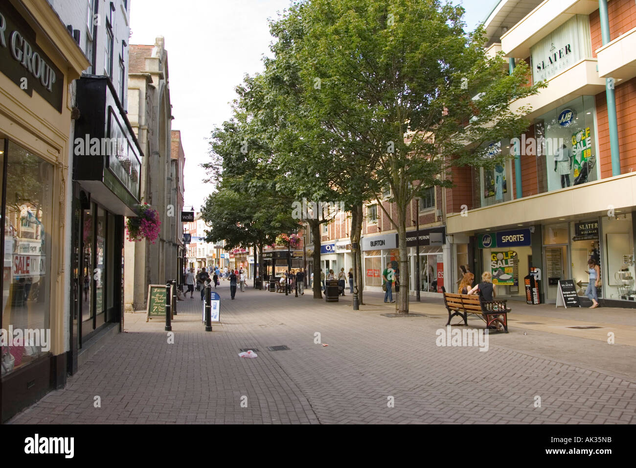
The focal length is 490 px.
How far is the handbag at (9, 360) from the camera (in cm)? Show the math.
Opposite edges: (8, 348), (7, 374)
True span ≈ 27.1 cm
Span in the image = √((8 - 7)² + (374 - 348)²) = 26 px
Distance = focal length × true span / span in the image = 490 × 27.1 / 26 = 510.7 cm
